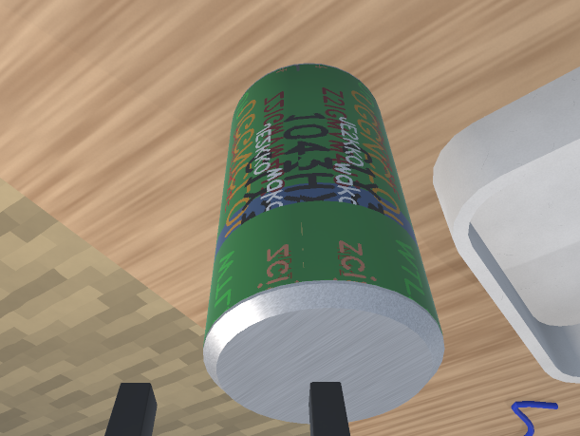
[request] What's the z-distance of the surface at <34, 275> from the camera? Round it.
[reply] 140 centimetres.
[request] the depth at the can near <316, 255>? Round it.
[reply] 13 centimetres.
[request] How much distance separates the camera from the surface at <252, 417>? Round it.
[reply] 195 centimetres.
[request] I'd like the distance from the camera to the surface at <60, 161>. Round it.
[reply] 24 centimetres.
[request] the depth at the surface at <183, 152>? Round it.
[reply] 24 centimetres.
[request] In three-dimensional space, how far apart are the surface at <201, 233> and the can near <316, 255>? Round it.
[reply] 16 centimetres.
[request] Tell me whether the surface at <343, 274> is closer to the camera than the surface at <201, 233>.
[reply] Yes.
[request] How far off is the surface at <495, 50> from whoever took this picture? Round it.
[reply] 21 centimetres.
